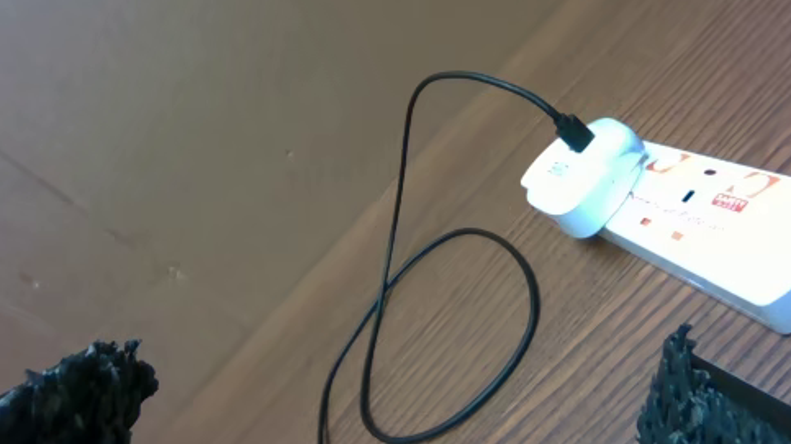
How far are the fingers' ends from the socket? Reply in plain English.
The socket lies roughly 8 inches from the fingertips.
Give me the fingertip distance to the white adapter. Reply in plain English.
The white adapter sits 9 inches from the gripper's fingertips.
